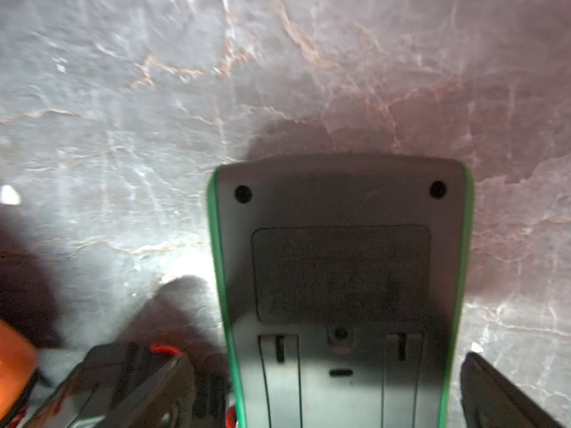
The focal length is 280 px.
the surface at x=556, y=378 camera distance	5 inches
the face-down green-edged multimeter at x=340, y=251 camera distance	3 inches
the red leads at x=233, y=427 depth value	4 inches
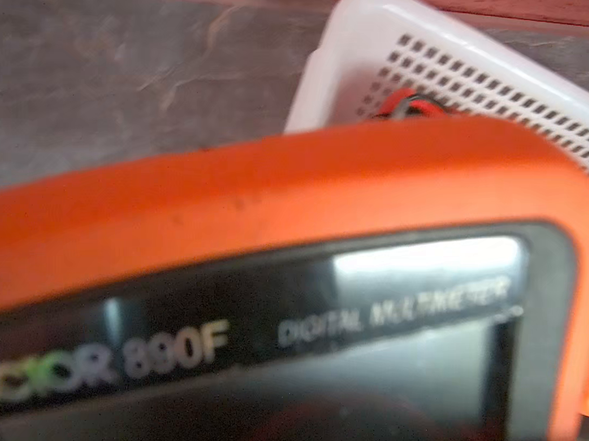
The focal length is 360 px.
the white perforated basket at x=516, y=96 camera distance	11 inches
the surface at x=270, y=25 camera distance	13 inches
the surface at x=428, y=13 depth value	10 inches
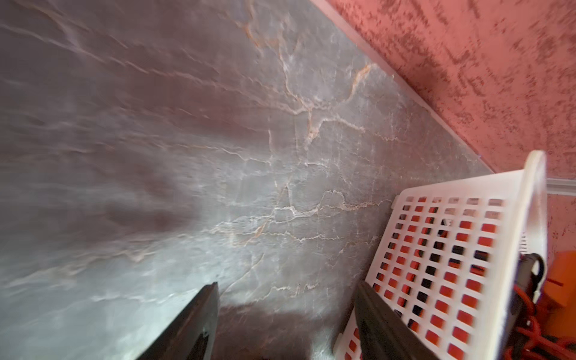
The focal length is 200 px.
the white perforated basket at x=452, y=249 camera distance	6 inches
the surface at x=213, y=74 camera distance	5 inches
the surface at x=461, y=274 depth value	6 inches
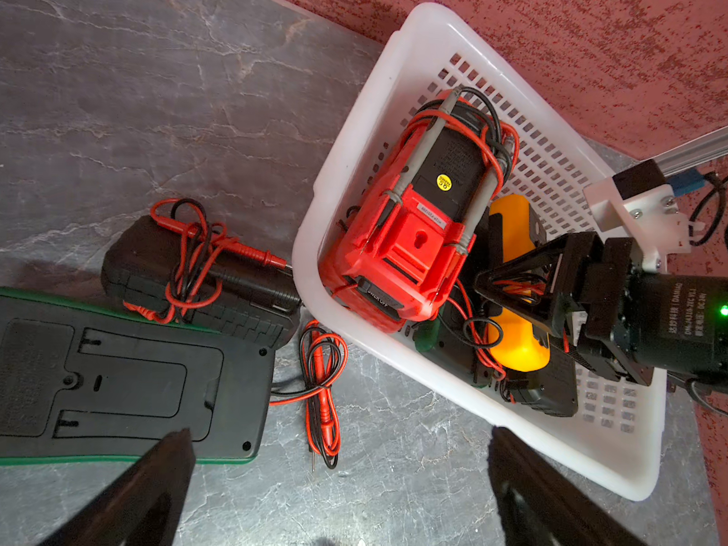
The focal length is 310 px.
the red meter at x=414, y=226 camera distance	8 inches
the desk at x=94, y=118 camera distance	8 inches
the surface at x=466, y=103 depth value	9 inches
